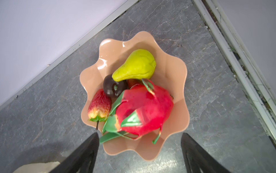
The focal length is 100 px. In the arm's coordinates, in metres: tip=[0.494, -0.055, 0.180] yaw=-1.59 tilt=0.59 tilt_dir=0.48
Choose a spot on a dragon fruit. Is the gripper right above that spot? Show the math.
Dragon fruit: pixel (143, 109)
Spot straight below the gripper: (150, 118)
Error right in the picture ~ -0.010 m
Error up in the picture ~ 0.014 m
Picture right, in the arm's axes = (cos(yaw), sin(yaw)) = (cos(-1.59), sin(-1.59)) = (-0.019, -1.000)
Picture up, in the arm's axes = (-sin(yaw), cos(yaw)) = (1.000, -0.019)
Move = error right * picture right + error up * picture up = -0.010 * (-0.019, -1.000) + 0.014 * (1.000, -0.019) = (0.014, 0.010) m
Goal = tip + move = (0.494, -0.055) + (0.014, 0.010) = (0.508, -0.045) m
Length of the move = sqrt(0.014**2 + 0.010**2) = 0.017 m
Lined up (within 0.02 m)? 0.017 < 0.02, so yes
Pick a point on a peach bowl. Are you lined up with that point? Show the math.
Peach bowl: pixel (176, 84)
Spot straight below the gripper: (150, 118)
Error right in the picture ~ 0.044 m
Error up in the picture ~ 0.053 m
Picture right, in the arm's axes = (cos(yaw), sin(yaw)) = (cos(-1.59), sin(-1.59)) = (-0.019, -1.000)
Picture up, in the arm's axes = (-sin(yaw), cos(yaw)) = (1.000, -0.019)
Move = error right * picture right + error up * picture up = 0.044 * (-0.019, -1.000) + 0.053 * (1.000, -0.019) = (0.052, -0.045) m
Goal = tip + move = (0.494, -0.055) + (0.052, -0.045) = (0.546, -0.100) m
Length of the move = sqrt(0.052**2 + (-0.045)**2) = 0.069 m
Lined up (within 0.02 m)? 0.069 >= 0.02, so no
